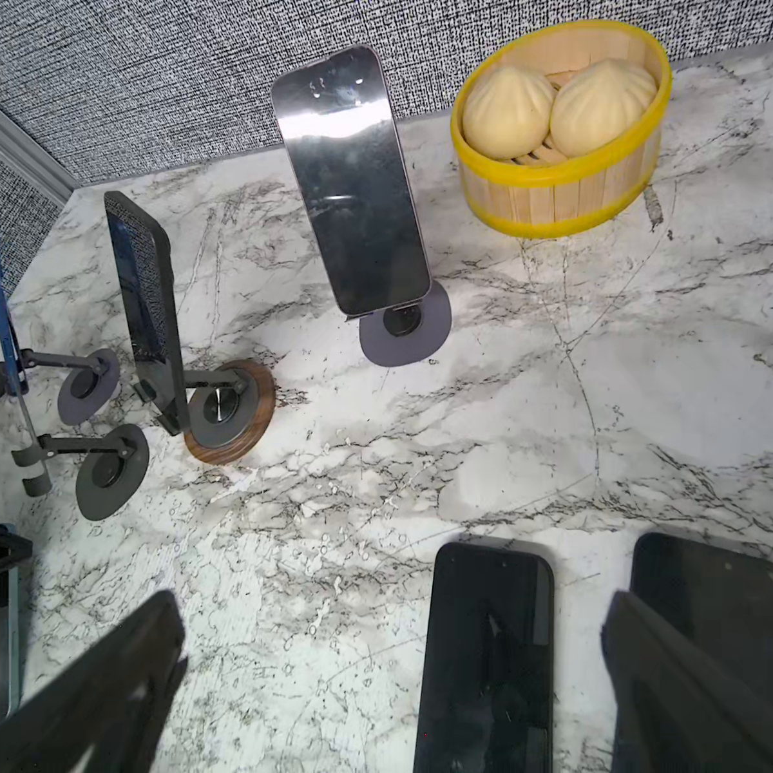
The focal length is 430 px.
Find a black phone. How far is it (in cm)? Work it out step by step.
Pixel: (140, 239)
Edge pixels: (132, 202), (175, 433)
Size in pixels = √((175 - 132)² + (433 - 202)²) = 235 px
Actual size ≈ 15.2 cm
Depth = focal length · actual size / size in pixels = 430 · 15.2 / 235 = 27.8 cm
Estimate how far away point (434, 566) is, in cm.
27.8
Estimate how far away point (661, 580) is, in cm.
23.7
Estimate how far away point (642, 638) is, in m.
0.08
